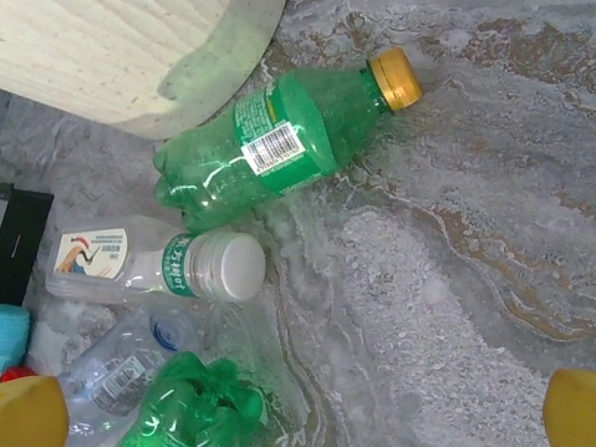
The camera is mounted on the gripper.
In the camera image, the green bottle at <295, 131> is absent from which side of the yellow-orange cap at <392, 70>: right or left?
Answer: Right.
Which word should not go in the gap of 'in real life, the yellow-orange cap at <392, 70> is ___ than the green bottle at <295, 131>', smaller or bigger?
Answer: Bigger.
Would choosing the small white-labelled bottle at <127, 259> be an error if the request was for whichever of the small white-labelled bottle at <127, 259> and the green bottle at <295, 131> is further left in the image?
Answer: No.
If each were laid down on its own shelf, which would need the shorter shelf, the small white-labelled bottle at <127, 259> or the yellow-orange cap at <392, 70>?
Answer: The yellow-orange cap.
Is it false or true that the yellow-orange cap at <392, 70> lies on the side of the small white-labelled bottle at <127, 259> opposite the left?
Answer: True.
